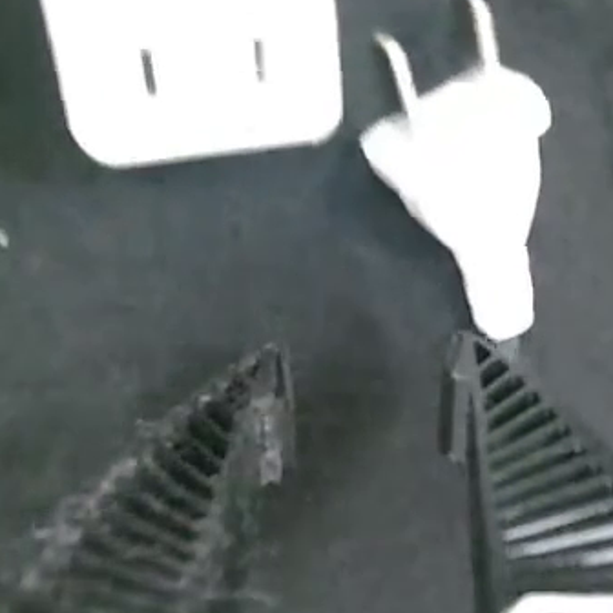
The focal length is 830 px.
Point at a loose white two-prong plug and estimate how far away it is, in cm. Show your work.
Position in the image: (471, 166)
Endpoints: (407, 211), (551, 118)
Size in pixels = sqrt((551 - 407)^2 + (211 - 118)^2) = 171 px
Actual size: about 2.7 cm
Distance = focal length * actual size / size in pixels = 830 * 2.7 / 171 = 13.1 cm
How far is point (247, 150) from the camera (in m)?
0.114
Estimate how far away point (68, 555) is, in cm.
8.6
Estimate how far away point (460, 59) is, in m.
0.118
